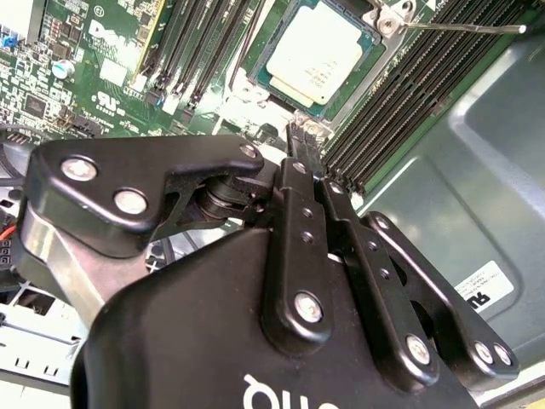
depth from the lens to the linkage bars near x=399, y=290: 3.5 inches.
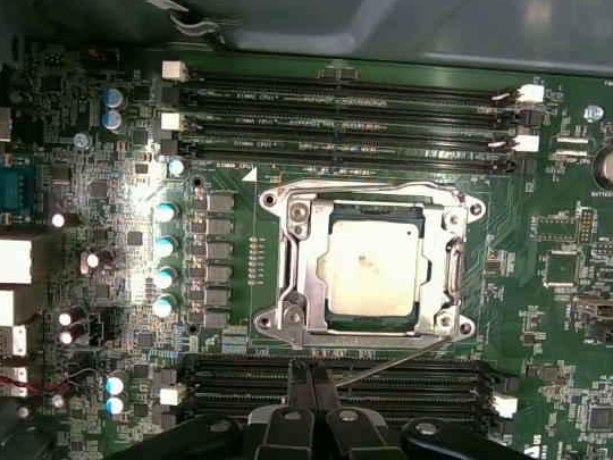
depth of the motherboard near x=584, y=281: 8.7 inches.
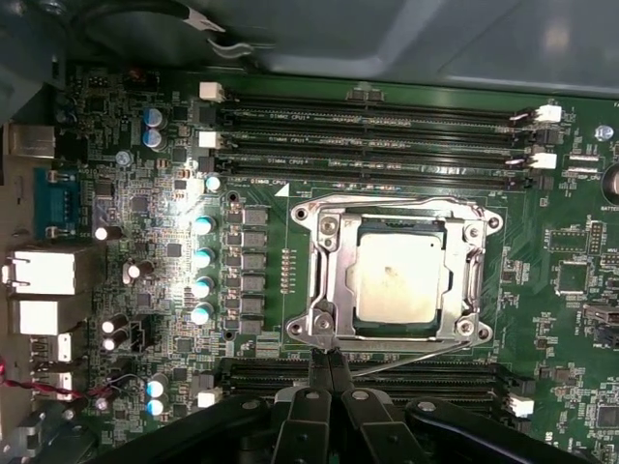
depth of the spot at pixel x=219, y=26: 5.6 inches.
